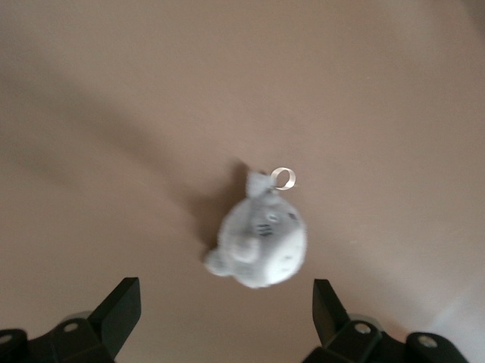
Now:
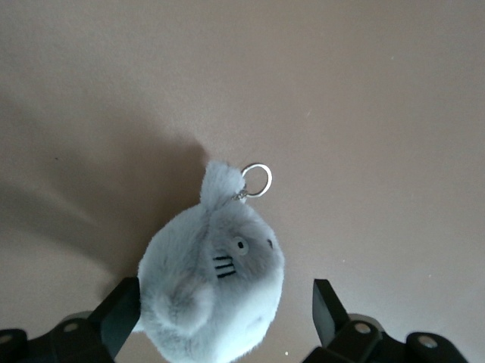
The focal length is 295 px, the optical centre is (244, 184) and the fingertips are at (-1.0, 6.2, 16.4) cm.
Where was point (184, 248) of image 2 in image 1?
[241, 222]
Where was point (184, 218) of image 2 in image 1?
[239, 206]
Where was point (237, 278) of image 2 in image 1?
[270, 235]
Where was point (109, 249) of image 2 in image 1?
[200, 229]
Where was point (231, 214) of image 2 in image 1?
[265, 201]
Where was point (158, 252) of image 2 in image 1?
[228, 226]
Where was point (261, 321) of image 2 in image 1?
[290, 259]
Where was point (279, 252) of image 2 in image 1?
[299, 220]
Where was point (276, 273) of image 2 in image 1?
[297, 232]
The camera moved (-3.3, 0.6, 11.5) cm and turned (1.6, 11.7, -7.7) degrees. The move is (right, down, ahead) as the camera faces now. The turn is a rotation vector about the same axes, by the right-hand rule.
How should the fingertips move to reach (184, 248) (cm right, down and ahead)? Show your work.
Match in image 1: (241, 222)
Lens distortion: small
With the camera's turn undone = (241, 222) rotated by (-1.6, -11.7, 7.7) degrees = (174, 227)
Shift in y = 227 - 248 = -21 px
Pixels from centre = 227 - 184 = 43 px
Depth = (focal length * move down - pixels from centre * move ahead) / shift = (295 * 0.6 - 43 * 11.5) / (-21) = (177 - 494.5) / (-21) = -317.5 / (-21) = 15.1 cm
Right of the camera = (x - centre x) * depth / focal length = (184 - 244) * 15.1 / 295 = -3.1 cm
Down from the camera = (y - centre y) * depth / focal length = (248 - 184) * 15.1 / 295 = 3.3 cm
Offset = (right, down, depth) - fingertips = (-3.1, 3.3, 15.1) - (-1.0, 6.2, 16.4) = (-2.1, -2.9, -1.3) cm
Between the fingers? no
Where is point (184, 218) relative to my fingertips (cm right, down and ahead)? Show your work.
Match in image 1: (239, 206)
Lens distortion: small
With the camera's turn undone = (239, 206) rotated by (-1.6, -11.7, 7.7) degrees = (174, 210)
Shift in x = 174 - 184 = -10 px
Pixels from centre = 174 - 244 = -70 px
Depth = (focal length * move right - pixels from centre * move ahead) / shift = (295 * (-3.3) - (-70) * 11.5) / (-10) = (-973.5 - (-805)) / (-10) = -168.5 / (-10) = 16.9 cm
Right of the camera = (x - centre x) * depth / focal length = (184 - 244) * 16.9 / 295 = -3.4 cm
Down from the camera = (y - centre y) * depth / focal length = (218 - 184) * 16.9 / 295 = 1.9 cm
Offset = (right, down, depth) - fingertips = (-3.4, 1.9, 16.9) - (-1.0, 6.2, 16.4) = (-2.4, -4.3, 0.5) cm
Between the fingers? no
